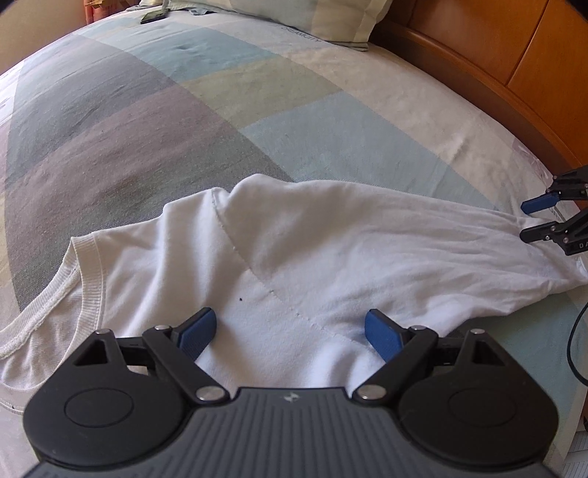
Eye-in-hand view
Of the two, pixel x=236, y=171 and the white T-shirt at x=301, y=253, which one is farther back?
pixel x=236, y=171
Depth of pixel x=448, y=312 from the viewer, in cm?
15 centimeters
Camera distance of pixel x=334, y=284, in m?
0.17 meters
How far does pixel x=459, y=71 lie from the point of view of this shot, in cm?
41 centimeters
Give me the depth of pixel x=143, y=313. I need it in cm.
14 centimeters
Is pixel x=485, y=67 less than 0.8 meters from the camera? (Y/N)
Y
